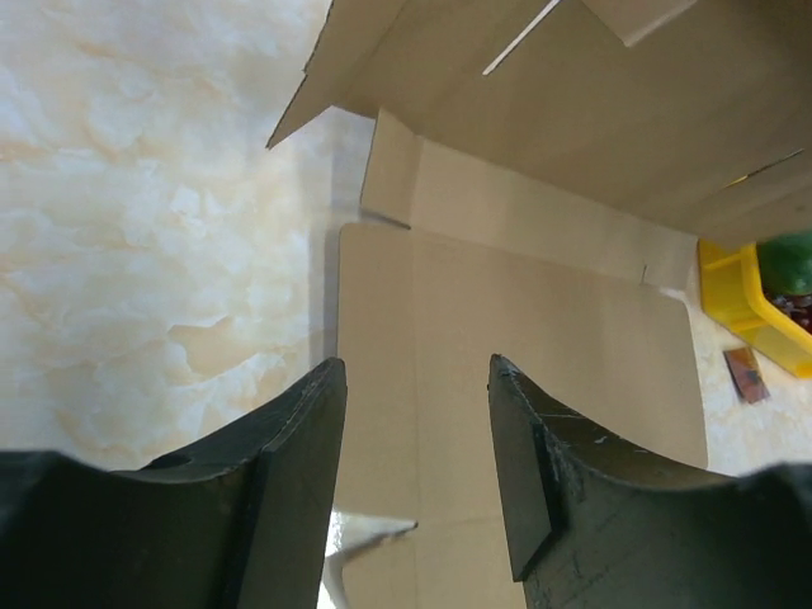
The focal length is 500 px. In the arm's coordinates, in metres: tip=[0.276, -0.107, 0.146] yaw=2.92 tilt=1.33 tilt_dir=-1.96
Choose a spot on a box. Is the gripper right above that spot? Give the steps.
Box: at (546, 180)
Spot straight below the gripper: (274, 428)
Offset right in the picture ~ 0.189 m
Offset up in the picture ~ 0.211 m
Picture right, in the arm's axes = (cos(yaw), sin(yaw)) = (cos(2.92), sin(2.92)) = (-0.976, 0.220)
Picture up, in the arm's axes = (-sin(yaw), cos(yaw)) = (-0.220, -0.976)
Move = offset right * picture right + offset up * picture up = 0.189 * (-0.976, 0.220) + 0.211 * (-0.220, -0.976) = (-0.231, -0.164) m
Goal = tip + move = (0.276, -0.107) + (-0.231, -0.164) = (0.045, -0.271) m
Length of the move = sqrt((-0.231)**2 + (-0.164)**2) = 0.283 m
Lined up (within 0.02 m)? 0.283 >= 0.02, so no
